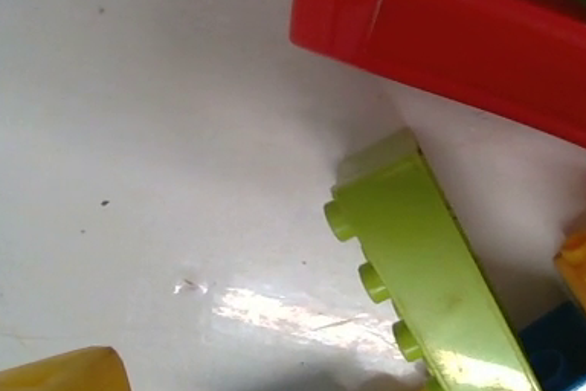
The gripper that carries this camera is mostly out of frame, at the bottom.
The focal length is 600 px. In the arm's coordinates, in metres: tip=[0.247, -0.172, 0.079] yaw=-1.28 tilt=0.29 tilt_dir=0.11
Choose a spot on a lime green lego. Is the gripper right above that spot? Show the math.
Lime green lego: pixel (437, 284)
Spot straight below the gripper: (385, 294)
Gap right in the image ≈ 0.011 m
Gap up in the image ≈ 0.002 m
Image right, in the arm's axes = (cos(yaw), sin(yaw)) = (cos(-1.28), sin(-1.28)) = (0.287, -0.958)
Image up, in the arm's axes = (-sin(yaw), cos(yaw)) = (0.958, 0.287)
Move = gap right · image right + gap up · image up = 0.011 · (0.287, -0.958) + 0.002 · (0.958, 0.287) = (0.005, -0.010) m
Goal = tip + move = (0.247, -0.172) + (0.005, -0.010) = (0.252, -0.182) m
Length of the move = √(0.005² + (-0.010)²) = 0.011 m
Lined up (within 0.02 m)? 0.011 < 0.02, so yes
